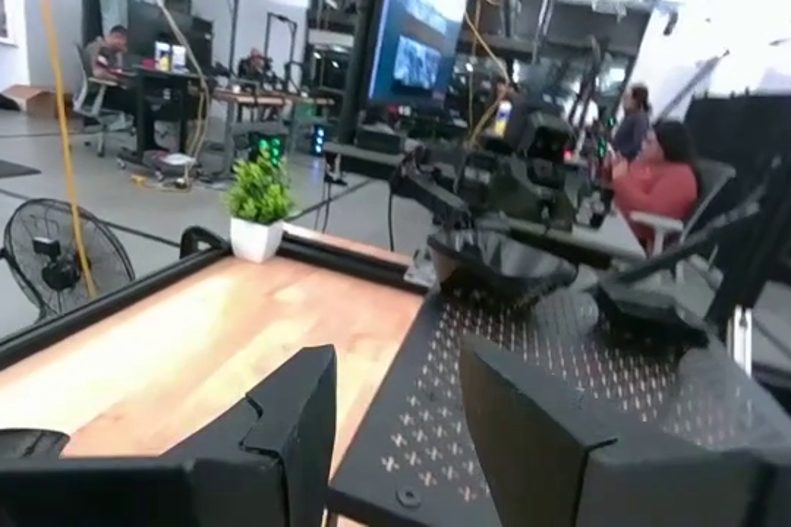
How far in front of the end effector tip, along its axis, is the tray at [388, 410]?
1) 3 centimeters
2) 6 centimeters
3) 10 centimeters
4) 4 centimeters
3) 10 centimeters
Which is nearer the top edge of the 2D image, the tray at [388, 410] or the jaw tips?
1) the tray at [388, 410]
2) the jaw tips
2) the jaw tips
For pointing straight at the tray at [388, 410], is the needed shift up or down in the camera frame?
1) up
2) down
2) down
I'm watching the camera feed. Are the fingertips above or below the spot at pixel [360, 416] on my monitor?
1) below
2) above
2) above
